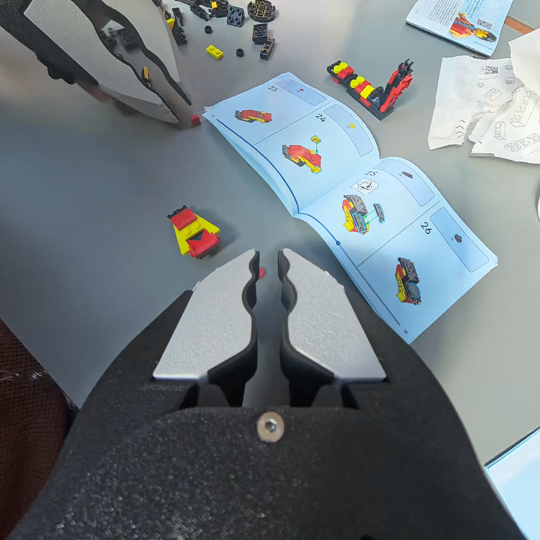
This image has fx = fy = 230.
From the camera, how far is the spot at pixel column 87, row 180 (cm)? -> Roughly 18.6 cm.
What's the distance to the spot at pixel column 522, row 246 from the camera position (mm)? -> The camera is 190 mm from the spot at pixel column 522, row 246.
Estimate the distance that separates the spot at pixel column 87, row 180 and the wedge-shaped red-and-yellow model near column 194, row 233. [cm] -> Around 11.0 cm, point to point.
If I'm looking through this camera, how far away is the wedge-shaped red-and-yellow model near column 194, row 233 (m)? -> I'd say 0.162 m.
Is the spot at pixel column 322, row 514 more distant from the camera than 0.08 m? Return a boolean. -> false
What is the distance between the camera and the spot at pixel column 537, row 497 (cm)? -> Estimated at 13.9 cm.
